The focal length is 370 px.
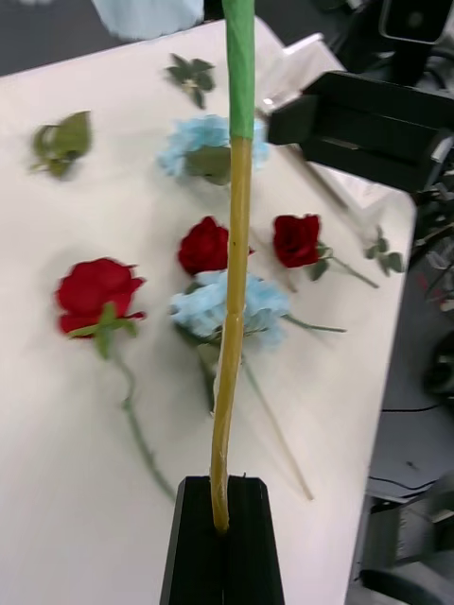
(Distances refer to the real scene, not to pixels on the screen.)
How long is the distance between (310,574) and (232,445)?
17.4 centimetres

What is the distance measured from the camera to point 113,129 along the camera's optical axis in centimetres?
52.3

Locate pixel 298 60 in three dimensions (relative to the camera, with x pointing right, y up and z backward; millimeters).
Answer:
(162, 538, -812)

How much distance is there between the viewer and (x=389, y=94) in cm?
25.4

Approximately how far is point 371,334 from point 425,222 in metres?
0.59

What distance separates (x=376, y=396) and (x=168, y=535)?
42.5cm

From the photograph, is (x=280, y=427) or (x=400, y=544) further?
(x=400, y=544)

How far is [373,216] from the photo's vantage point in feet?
2.98

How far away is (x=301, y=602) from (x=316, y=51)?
1060 millimetres

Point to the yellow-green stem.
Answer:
(235, 246)

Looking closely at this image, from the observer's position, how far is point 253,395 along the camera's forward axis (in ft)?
1.57

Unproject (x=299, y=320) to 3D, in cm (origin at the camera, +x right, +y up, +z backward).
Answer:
(11.8, -2.9, -58.8)

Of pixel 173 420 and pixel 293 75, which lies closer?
pixel 173 420

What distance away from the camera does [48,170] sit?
433mm

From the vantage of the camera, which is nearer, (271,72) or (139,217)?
(139,217)

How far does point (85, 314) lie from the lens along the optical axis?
1.135ft

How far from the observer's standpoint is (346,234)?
799mm

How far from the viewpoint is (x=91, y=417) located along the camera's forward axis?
355mm
